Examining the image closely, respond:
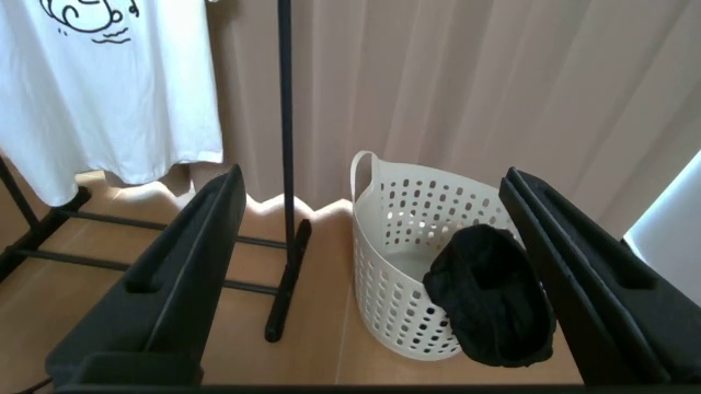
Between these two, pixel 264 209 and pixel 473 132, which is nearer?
pixel 473 132

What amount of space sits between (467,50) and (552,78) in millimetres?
219

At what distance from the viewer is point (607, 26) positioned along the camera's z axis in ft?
2.514

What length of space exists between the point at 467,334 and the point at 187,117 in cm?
75.6

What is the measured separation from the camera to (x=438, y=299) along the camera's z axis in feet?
2.001

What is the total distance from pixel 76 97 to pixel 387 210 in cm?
72.6

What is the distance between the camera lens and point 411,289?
65.6cm

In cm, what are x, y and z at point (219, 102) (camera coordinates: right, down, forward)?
(-35.9, -26.3, 98.0)

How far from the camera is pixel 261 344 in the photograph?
87.0 centimetres

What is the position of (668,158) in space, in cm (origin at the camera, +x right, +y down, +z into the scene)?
(85.8, -10.7, 95.3)

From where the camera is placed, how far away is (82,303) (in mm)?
899

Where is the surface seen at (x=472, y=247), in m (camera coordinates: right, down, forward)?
(0.243, 0.100, 0.708)

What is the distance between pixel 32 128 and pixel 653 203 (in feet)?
4.986

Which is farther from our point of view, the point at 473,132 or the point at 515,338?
the point at 473,132

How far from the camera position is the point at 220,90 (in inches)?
37.56

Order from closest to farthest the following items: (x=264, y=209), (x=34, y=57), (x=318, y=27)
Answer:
1. (x=34, y=57)
2. (x=318, y=27)
3. (x=264, y=209)

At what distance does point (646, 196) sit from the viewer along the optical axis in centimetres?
104.2

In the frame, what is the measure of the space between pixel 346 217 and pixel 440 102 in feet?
1.653

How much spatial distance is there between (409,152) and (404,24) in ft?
1.164

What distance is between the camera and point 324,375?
0.826 meters

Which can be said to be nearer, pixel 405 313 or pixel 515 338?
pixel 515 338

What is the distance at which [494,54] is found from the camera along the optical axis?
0.829m

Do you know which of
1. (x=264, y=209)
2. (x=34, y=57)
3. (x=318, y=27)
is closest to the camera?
(x=34, y=57)
